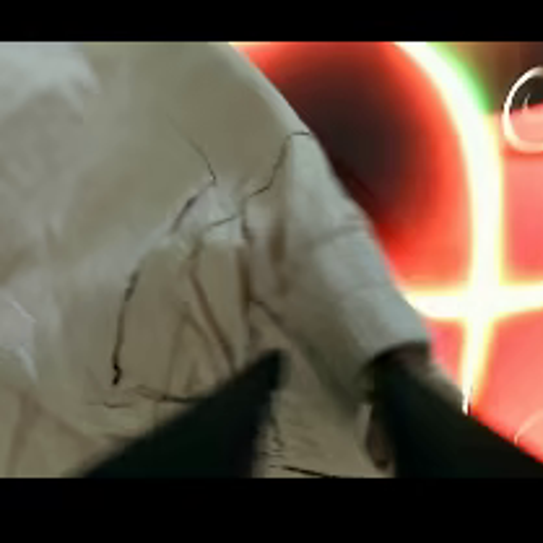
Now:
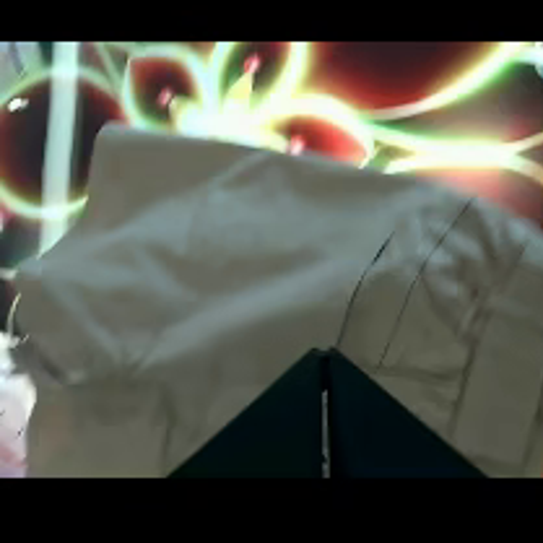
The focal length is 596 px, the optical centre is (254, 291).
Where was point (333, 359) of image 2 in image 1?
on the gripper
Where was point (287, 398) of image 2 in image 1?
on the gripper
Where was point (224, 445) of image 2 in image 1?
on the gripper
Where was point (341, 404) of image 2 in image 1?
on the gripper
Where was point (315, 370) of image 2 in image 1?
on the gripper
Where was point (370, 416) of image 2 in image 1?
on the gripper
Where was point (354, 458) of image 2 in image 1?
on the gripper
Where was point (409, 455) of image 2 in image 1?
on the gripper
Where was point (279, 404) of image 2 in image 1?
on the gripper
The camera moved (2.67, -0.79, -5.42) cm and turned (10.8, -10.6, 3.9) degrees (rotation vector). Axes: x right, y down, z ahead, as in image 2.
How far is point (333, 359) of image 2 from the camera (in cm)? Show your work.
Same point in image 1: it moves with the camera, so can't triangulate
Depth: about 15.5 cm
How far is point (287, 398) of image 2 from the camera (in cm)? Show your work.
Same point in image 1: it moves with the camera, so can't triangulate
Depth: about 12.9 cm
